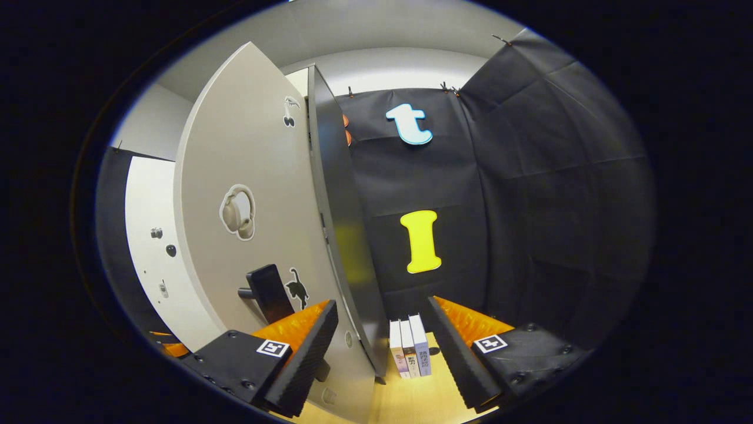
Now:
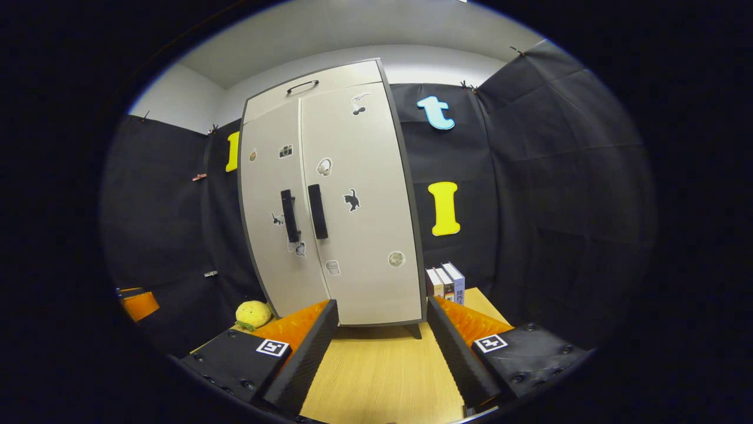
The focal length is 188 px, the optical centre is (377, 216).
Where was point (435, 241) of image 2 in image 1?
[411, 279]
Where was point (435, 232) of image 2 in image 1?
[411, 269]
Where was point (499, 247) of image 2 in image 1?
[489, 278]
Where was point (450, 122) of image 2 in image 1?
[427, 135]
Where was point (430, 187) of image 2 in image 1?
[403, 218]
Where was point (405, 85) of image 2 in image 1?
[373, 93]
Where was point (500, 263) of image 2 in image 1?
[490, 295]
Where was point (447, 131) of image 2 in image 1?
[424, 146]
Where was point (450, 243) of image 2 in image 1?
[429, 280]
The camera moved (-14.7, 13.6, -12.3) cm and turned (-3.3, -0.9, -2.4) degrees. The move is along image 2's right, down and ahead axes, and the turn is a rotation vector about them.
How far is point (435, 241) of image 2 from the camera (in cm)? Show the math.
Match in image 1: (411, 279)
Lens distortion: too large to triangulate
Depth by eye ~ 92.7 cm
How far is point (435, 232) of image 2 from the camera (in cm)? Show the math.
Match in image 1: (411, 269)
Lens distortion: too large to triangulate
Depth by eye ~ 92.5 cm
